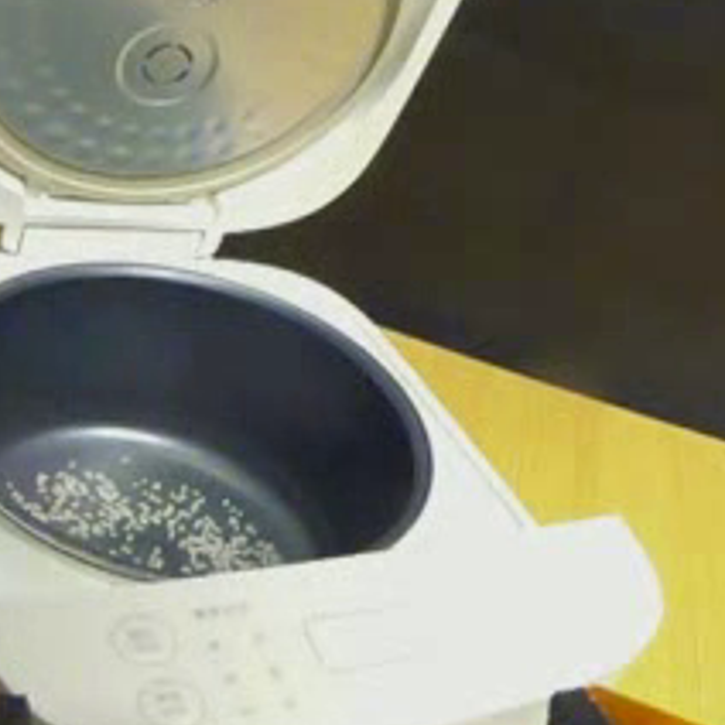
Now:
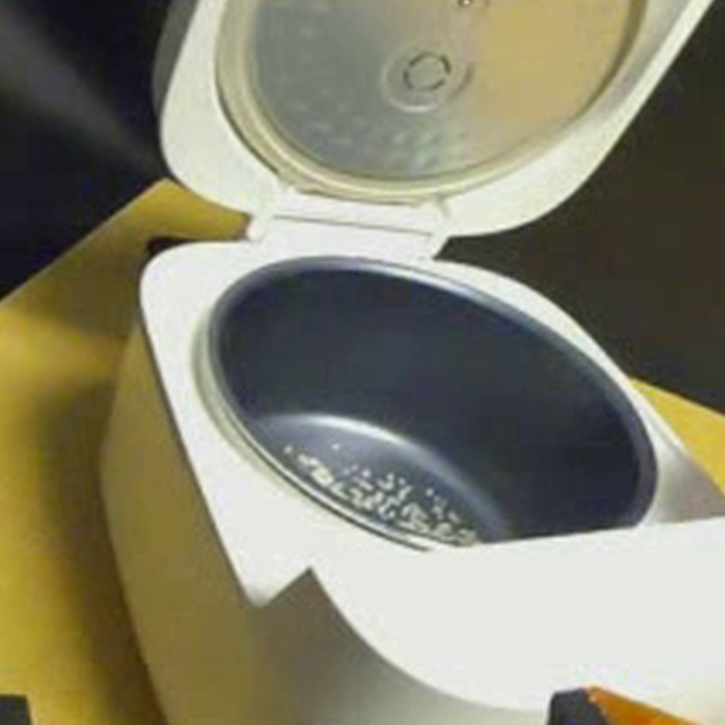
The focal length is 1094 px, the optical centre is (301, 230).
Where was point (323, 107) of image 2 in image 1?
[57, 107]
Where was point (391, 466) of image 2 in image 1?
[183, 478]
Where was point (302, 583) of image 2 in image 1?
out of view
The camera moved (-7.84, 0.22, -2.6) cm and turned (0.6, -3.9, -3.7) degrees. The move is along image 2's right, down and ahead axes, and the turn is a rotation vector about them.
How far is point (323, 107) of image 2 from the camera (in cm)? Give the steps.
In image 1: (57, 107)
Lens distortion: too large to triangulate
Depth ≈ 48.9 cm
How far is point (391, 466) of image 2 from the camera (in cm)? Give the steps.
In image 1: (183, 478)
Lens distortion: too large to triangulate
Depth ≈ 55.8 cm
